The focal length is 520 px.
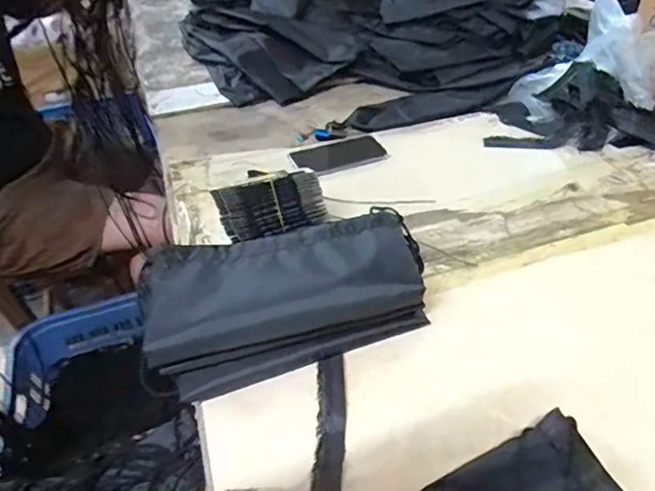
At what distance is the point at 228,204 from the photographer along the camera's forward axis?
1.930 feet

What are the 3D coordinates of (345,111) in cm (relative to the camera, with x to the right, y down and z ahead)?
(3.6, -26.1, 101.0)

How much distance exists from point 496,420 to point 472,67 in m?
0.796

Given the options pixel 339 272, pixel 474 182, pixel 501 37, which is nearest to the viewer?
pixel 339 272

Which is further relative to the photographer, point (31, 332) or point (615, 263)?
point (31, 332)

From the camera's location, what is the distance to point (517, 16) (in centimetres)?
103.9

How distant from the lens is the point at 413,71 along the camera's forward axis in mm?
1045

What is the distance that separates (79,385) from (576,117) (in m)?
1.177

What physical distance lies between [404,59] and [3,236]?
82.8cm

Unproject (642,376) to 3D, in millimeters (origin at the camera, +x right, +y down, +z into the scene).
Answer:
(316, 131, 496)

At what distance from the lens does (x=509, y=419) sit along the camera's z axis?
0.472m

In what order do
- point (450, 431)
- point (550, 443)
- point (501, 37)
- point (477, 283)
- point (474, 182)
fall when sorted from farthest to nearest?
1. point (501, 37)
2. point (474, 182)
3. point (477, 283)
4. point (450, 431)
5. point (550, 443)

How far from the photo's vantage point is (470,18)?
3.426 feet

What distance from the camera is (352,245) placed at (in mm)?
552

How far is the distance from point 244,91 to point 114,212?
1.242 feet

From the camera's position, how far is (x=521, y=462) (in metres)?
0.410

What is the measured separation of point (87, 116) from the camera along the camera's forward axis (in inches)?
44.00

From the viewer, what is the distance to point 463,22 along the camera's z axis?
3.466ft

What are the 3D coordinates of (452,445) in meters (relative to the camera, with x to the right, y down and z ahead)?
(0.114, 0.181, 0.462)

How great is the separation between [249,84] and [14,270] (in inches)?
23.48

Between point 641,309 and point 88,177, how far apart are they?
4.070 feet

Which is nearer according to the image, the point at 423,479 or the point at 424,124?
the point at 423,479

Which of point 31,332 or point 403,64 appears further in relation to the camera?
point 31,332
